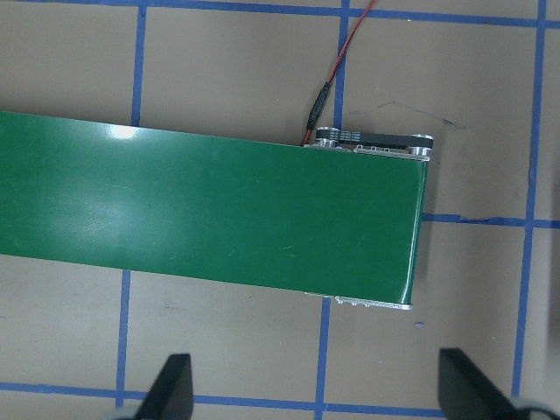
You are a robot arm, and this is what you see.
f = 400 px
depth of the spot at (276, 197): 42 cm
the spot at (388, 180) camera distance: 42 cm
distance camera to the spot at (423, 219): 49 cm
